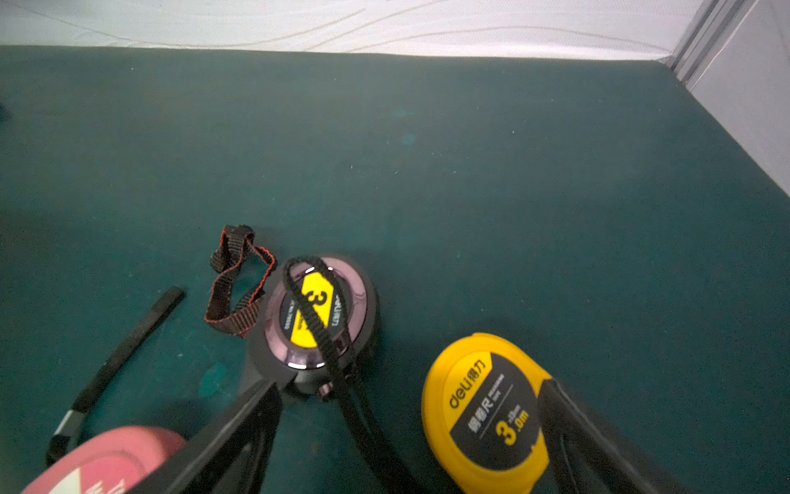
Compared with the fingertips, the black round label at pixel (495, 431) sits off to the side by 0.035 m to the right.
The yellow label at pixel (467, 374) lies ahead of the gripper tips, along the gripper axis, by 0.020 m.
For alignment with the yellow label at pixel (467, 374), the direction of travel is right.
From where the picture was taken, the black round label at pixel (495, 431) is about 0.107 m away.
